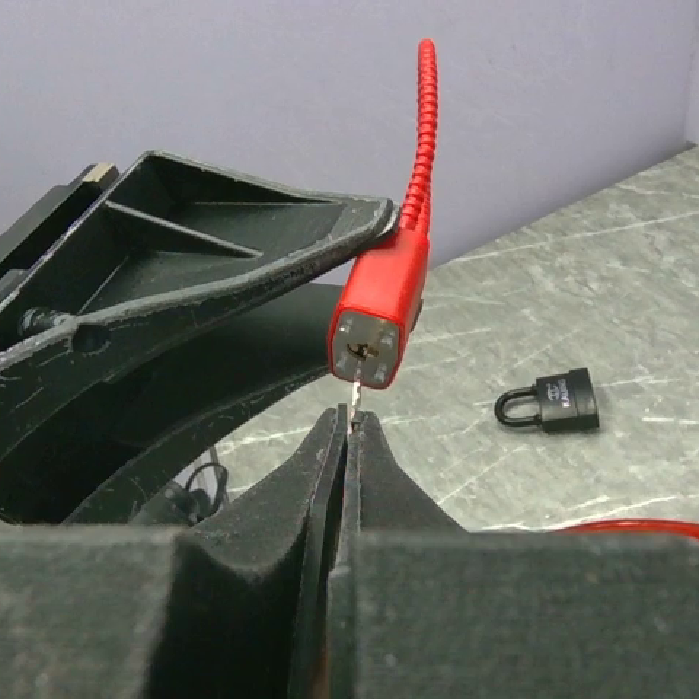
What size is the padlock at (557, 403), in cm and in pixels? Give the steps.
Actual size ≈ 8.7 cm
Edge pixels: (495, 416), (592, 397)
Size in the image = √((592 − 495)² + (416 − 397)²) = 99 px
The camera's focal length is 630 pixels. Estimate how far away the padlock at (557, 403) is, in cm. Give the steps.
Distance from the camera = focal length × actual size ÷ size in the image = 630 × 8.7 ÷ 99 = 55.4 cm
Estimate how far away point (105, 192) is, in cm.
17.6
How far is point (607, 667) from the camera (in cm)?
2.9
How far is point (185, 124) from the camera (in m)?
0.593
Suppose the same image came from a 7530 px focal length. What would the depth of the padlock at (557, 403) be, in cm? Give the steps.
Distance from the camera = focal length × actual size ÷ size in the image = 7530 × 8.7 ÷ 99 = 661.7 cm
